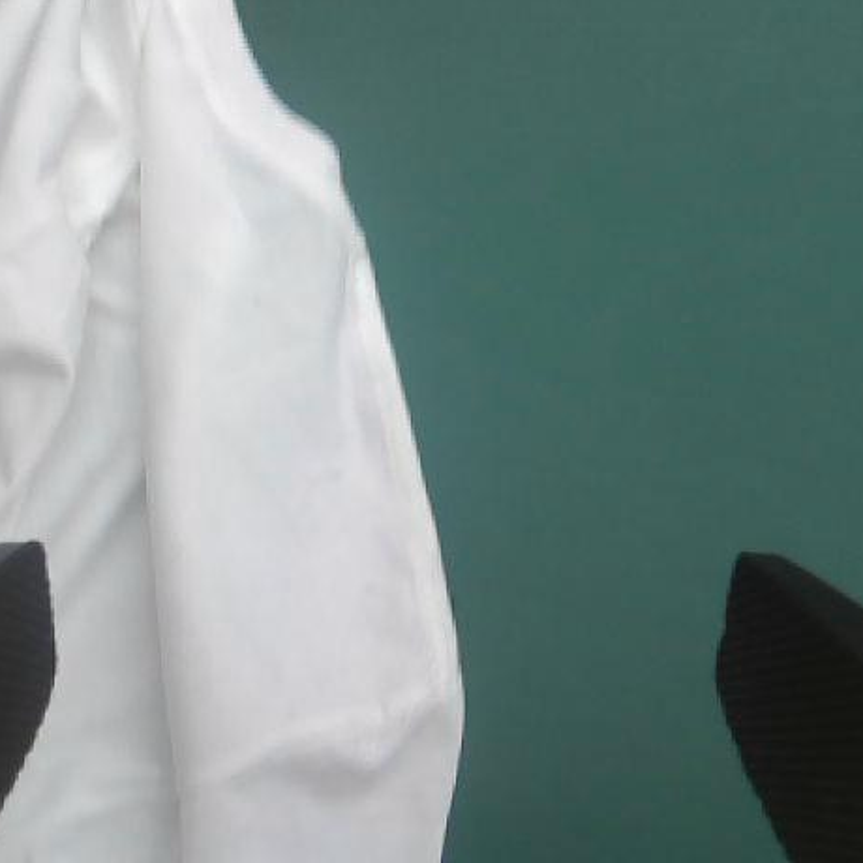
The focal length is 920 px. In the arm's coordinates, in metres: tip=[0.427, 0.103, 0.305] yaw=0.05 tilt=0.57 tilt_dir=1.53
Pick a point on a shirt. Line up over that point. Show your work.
Shirt: pixel (250, 488)
Where the gripper would land: (342, 580)
Error right in the picture ≈ -0.034 m
Error up in the picture ≈ 0.032 m
Picture right, in the arm's axes = (cos(yaw), sin(yaw)) = (cos(0.05), sin(0.05)) = (0.999, 0.050)
Picture up, in the arm's axes = (-sin(yaw), cos(yaw)) = (-0.050, 0.999)
Move = error right · picture right + error up · picture up = -0.034 · (0.999, 0.050) + 0.032 · (-0.050, 0.999) = (-0.036, 0.030) m
Goal = tip + move = (0.427, 0.103) + (-0.036, 0.030) = (0.391, 0.133) m
Distance to move = √((-0.036)² + 0.030²) = 0.047 m
Lined up already (within 0.02 m)? 0.047 ≥ 0.02, so no
